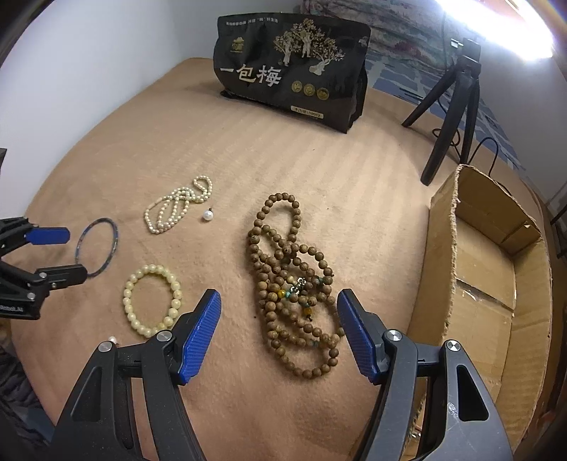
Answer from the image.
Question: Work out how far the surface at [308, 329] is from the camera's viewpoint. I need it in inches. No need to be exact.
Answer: 5 in

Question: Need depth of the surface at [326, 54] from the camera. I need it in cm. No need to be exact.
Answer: 19 cm

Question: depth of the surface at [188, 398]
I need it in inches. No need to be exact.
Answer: 5 in

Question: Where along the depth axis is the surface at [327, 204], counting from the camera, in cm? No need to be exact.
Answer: 19 cm

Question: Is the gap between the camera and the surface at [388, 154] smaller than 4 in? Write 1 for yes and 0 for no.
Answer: 0

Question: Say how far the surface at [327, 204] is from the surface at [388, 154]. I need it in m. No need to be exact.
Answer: 0.12 m

